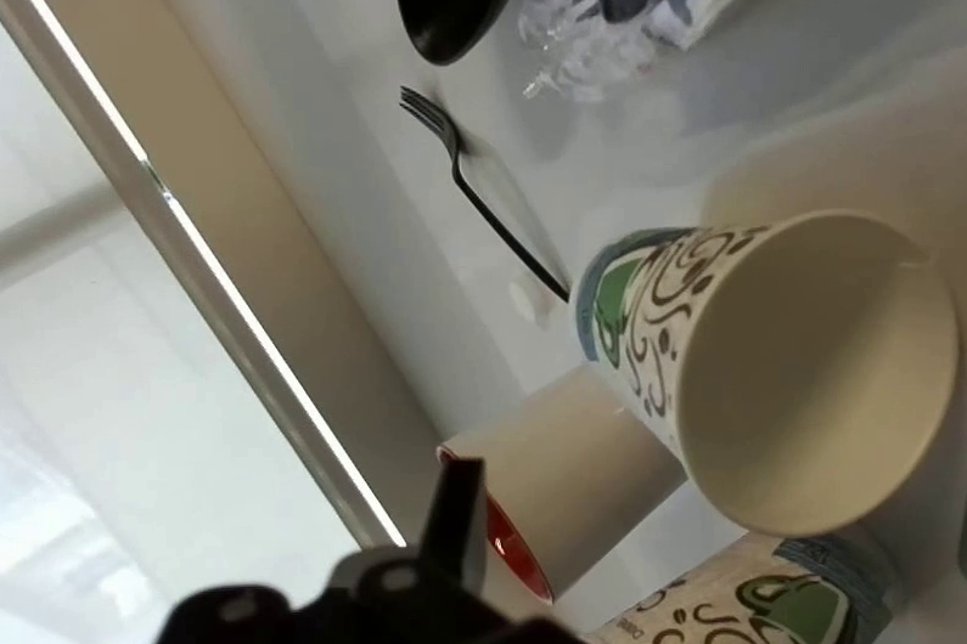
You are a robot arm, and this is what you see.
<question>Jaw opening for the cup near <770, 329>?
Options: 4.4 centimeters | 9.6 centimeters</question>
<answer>9.6 centimeters</answer>
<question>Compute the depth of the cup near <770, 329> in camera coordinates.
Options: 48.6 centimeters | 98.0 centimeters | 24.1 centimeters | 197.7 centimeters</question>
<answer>24.1 centimeters</answer>
